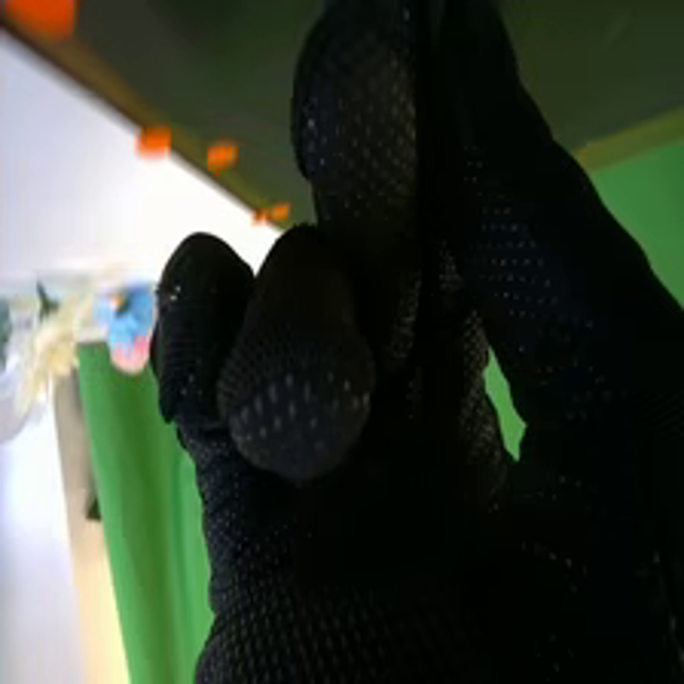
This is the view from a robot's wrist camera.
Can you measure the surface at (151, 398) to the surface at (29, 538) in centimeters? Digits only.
259.1
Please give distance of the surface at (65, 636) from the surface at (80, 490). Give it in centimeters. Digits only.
60.4
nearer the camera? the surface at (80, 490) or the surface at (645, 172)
surface at (645, 172)
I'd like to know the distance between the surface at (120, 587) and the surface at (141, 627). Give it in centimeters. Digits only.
8.4
